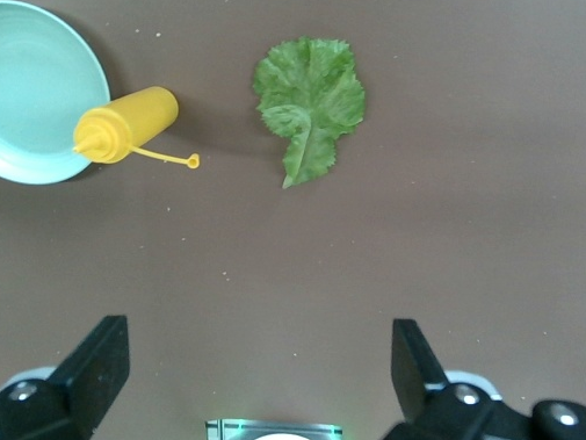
From the camera's view, which side of the gripper is the yellow squeeze bottle near (114, 129) on, left or right?
left
If the gripper were lined up over the lettuce but meant to reach the yellow squeeze bottle near (114, 129), which way should it shift in the image, right or left?
left
